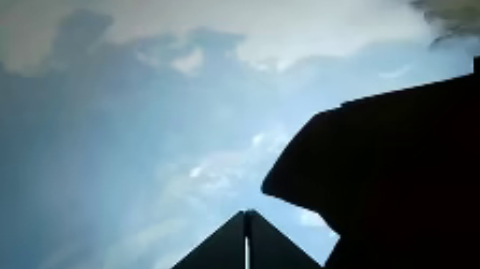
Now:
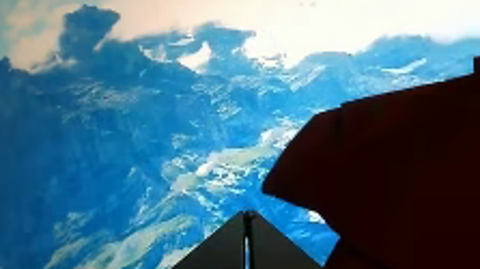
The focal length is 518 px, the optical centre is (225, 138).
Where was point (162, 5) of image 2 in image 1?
[155, 8]
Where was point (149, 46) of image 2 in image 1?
[142, 48]
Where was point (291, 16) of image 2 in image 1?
[284, 20]
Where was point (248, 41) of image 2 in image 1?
[241, 45]
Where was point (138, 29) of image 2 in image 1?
[131, 31]
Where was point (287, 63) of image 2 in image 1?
[279, 67]
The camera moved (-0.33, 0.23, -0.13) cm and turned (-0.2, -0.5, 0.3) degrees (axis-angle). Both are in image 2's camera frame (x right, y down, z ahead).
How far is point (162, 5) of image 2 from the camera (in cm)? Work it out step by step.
In image 1: (155, 8)
Lens distortion: small
Corrected for the turn = (155, 8) rotated by (0.2, 0.5, -0.3) degrees = (159, 7)
Parallax in x = 159 - 162 = -3 px, too small to triangulate
Estimated depth ≈ 58.9 cm
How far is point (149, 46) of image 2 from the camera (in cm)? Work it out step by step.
In image 1: (142, 48)
Lens distortion: small
Corrected for the turn = (142, 48) rotated by (0.2, 0.5, -0.3) degrees = (146, 47)
Parallax in x = 146 - 149 = -3 px, too small to triangulate
Estimated depth ≈ 57.8 cm
